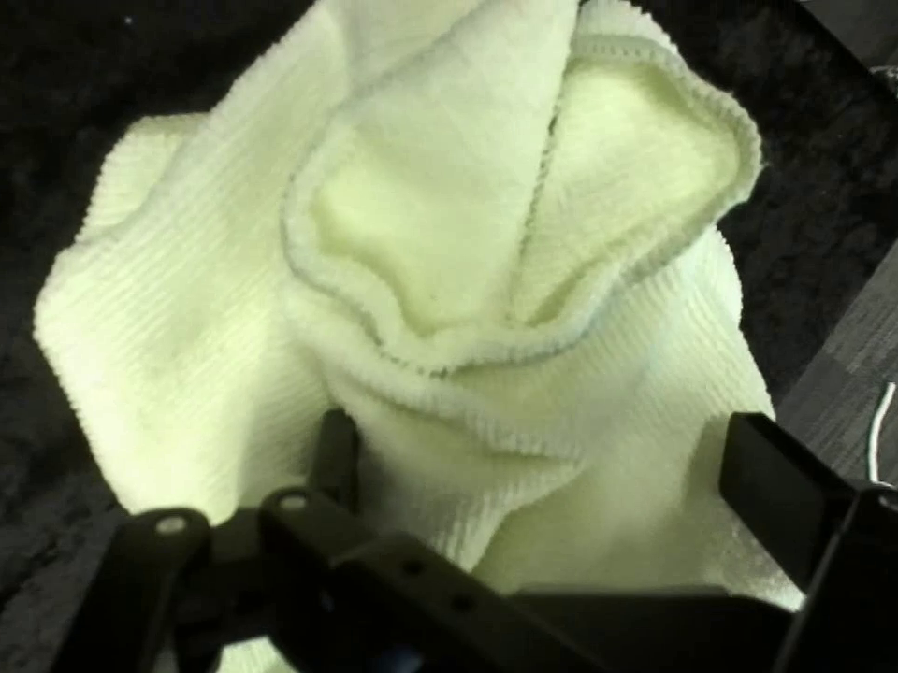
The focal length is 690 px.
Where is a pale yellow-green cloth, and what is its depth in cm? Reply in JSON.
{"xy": [404, 244], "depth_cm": 14.2}
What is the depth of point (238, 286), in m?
0.15
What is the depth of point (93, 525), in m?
0.20
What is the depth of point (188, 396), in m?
0.16
